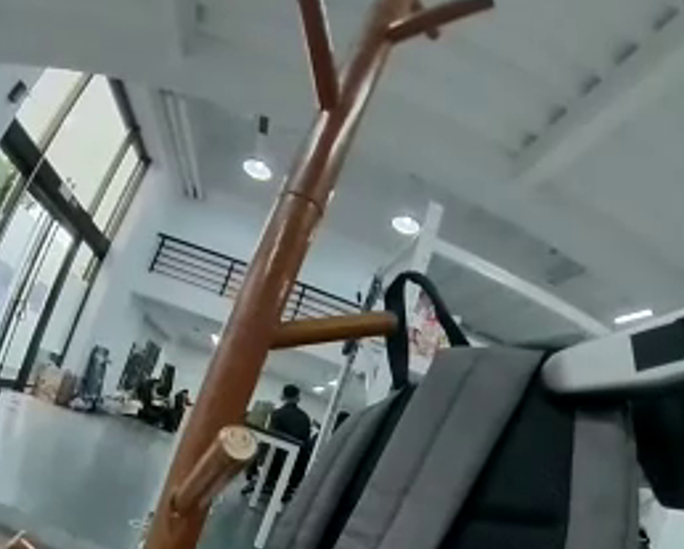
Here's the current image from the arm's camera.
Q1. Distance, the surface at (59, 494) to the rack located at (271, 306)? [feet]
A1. Taking depth into account, the surface at (59, 494) and the rack located at (271, 306) are 7.4 feet apart.

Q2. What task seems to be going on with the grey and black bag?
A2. The bag seems to be being hung on, or taken off, a wooden stand.

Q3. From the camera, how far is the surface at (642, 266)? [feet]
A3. Seen from the camera, the surface at (642, 266) lies at a depth of 7.5 feet.

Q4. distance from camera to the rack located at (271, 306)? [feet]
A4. The image puts the rack located at (271, 306) at a depth of 0.8 feet.

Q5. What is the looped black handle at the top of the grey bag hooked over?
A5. It is hooked over a wooden peg of the brown stand.

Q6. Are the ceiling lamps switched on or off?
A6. The ceiling lamps are switched on.

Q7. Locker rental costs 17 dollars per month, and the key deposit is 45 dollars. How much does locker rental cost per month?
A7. 17 dollars

